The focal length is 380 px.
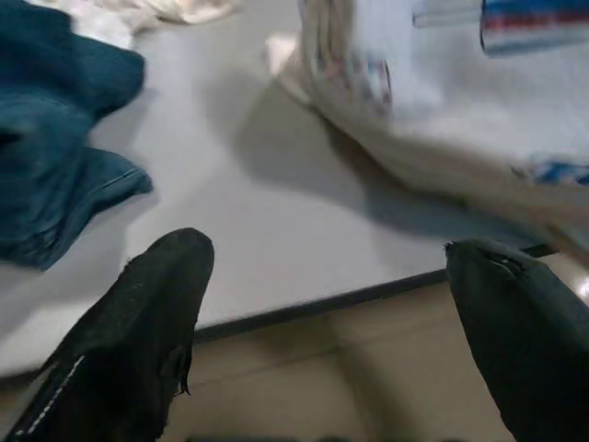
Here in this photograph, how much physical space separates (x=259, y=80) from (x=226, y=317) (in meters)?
0.25

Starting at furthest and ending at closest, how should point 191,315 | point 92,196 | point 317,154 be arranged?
point 317,154 > point 92,196 > point 191,315

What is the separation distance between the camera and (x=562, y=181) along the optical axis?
160 millimetres

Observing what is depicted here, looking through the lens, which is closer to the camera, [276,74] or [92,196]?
[92,196]

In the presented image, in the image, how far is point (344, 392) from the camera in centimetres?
87.2

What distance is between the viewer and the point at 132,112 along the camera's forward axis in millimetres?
303

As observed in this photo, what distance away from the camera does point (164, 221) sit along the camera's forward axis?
226 mm

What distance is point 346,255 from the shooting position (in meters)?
0.22

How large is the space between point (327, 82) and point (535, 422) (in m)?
0.18

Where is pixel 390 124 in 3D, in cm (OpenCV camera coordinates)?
(4.7, -4.8, 18.7)

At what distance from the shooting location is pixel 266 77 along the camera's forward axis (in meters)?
0.36

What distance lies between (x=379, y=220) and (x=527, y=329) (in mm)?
175

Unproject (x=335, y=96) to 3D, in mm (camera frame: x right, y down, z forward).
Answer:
(21, -70, 207)

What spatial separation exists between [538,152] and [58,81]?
10.38 inches

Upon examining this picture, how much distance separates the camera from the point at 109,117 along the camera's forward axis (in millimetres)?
296

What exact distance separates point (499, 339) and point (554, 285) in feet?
0.05

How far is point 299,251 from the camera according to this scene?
0.724 ft

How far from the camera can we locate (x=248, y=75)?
0.36 meters

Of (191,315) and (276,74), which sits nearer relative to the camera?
(191,315)

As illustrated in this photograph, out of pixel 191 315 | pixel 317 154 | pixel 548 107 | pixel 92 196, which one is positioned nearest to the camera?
pixel 191 315

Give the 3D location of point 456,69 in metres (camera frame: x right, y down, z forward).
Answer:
(0.074, -0.070, 0.170)

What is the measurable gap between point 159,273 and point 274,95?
0.29 metres

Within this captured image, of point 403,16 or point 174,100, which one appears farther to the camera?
point 174,100
